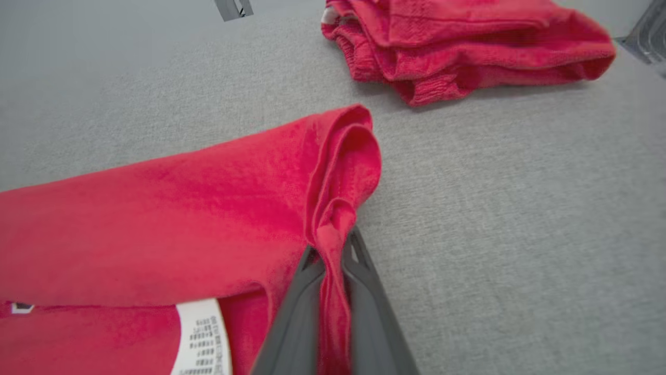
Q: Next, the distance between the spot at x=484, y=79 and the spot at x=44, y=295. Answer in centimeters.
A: 26.9 cm
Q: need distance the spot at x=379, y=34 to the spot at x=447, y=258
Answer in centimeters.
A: 12.7 cm
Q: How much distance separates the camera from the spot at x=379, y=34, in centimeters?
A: 14.3 cm
